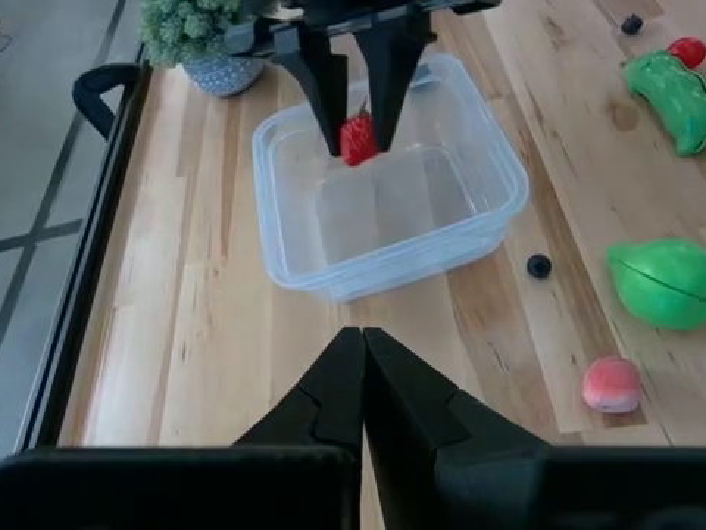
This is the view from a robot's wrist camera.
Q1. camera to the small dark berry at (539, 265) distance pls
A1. around 31.7 centimetres

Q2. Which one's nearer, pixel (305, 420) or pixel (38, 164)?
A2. pixel (305, 420)

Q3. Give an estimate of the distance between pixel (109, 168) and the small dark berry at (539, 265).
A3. around 44.4 centimetres

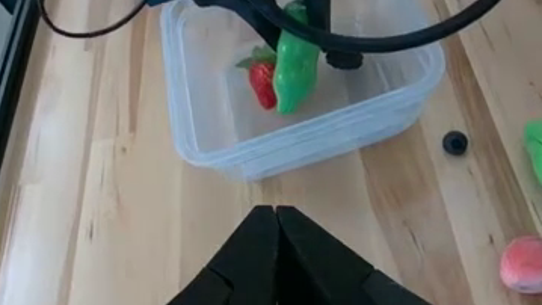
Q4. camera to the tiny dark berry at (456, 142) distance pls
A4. around 31.9 centimetres

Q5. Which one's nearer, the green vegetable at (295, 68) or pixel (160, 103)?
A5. the green vegetable at (295, 68)

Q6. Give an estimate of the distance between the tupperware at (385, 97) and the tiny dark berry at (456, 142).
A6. around 6.9 centimetres

